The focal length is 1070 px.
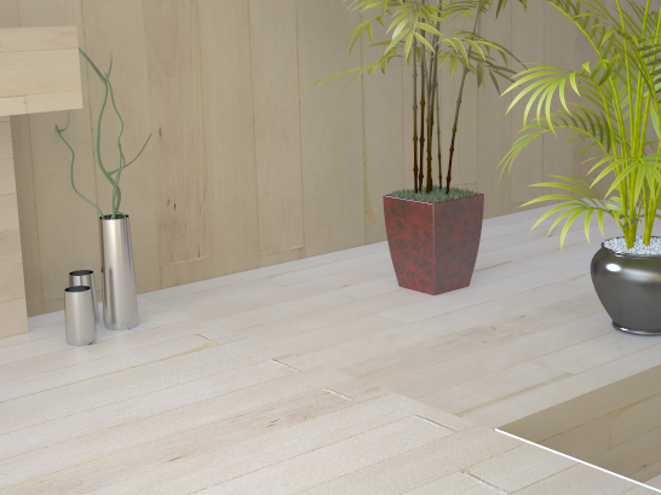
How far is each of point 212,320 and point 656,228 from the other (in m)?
1.74

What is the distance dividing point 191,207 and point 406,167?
0.87 meters

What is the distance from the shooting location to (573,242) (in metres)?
3.57

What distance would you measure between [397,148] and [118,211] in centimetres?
124

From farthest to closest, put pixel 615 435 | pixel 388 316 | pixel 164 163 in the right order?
1. pixel 164 163
2. pixel 388 316
3. pixel 615 435

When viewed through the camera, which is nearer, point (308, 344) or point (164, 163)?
point (308, 344)

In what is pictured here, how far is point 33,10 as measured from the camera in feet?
8.99

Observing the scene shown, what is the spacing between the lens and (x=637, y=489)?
1.79 meters

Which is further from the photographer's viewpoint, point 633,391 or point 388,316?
point 388,316

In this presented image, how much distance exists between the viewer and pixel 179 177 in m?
3.11

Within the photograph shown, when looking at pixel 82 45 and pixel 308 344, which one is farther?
pixel 82 45

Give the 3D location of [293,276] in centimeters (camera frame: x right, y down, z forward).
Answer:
(-11, 9, 323)

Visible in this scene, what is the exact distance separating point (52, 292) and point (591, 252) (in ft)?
5.49

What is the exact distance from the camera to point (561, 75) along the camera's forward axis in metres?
4.15

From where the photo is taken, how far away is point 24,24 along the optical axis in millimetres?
2730

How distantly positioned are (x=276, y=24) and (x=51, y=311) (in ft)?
3.60

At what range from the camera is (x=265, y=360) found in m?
2.48

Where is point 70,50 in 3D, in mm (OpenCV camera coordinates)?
(-554, -421, 2256)

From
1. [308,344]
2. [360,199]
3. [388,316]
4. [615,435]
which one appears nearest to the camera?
[615,435]

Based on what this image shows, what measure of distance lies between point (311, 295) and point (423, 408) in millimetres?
899

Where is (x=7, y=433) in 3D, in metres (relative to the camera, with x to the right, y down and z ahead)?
(-0.63, 0.36, 2.08)

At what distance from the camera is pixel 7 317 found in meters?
2.68

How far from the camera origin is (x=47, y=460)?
6.40 ft
